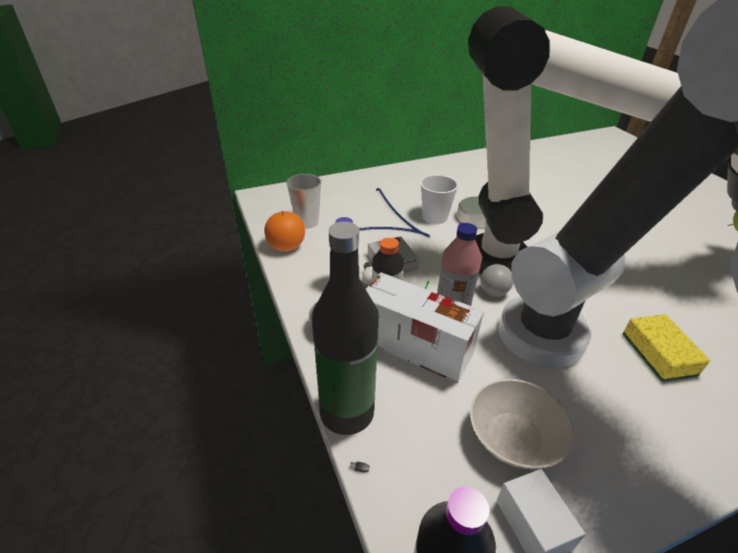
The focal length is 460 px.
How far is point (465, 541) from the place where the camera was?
0.348 metres

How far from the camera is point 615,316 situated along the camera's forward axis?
0.797 m

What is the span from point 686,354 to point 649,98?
37.4 centimetres

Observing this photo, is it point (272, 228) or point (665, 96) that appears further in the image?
point (272, 228)

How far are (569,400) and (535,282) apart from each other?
6.99 inches

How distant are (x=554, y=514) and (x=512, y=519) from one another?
0.159 ft

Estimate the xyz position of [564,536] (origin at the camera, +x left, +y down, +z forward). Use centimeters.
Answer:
(-20.3, 26.9, 47.8)

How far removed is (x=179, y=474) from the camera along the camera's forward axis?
4.011 ft

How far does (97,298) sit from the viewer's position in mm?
1748

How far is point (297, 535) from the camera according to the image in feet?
3.653

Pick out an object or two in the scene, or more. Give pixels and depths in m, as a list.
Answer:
- bottle (455, 534): 0.349 m
- box (425, 326): 0.647 m
- bowl (522, 423): 0.625 m

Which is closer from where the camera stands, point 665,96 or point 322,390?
point 322,390

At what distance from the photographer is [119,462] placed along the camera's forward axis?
1.246 metres

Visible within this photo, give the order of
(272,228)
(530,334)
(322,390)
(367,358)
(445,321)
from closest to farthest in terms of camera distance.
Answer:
(367,358)
(322,390)
(445,321)
(530,334)
(272,228)

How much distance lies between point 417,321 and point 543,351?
0.201 m

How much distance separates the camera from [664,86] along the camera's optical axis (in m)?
0.647

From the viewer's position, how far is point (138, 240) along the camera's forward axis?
6.700 ft

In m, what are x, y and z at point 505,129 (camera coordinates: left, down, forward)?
(-0.208, -0.224, 0.703)
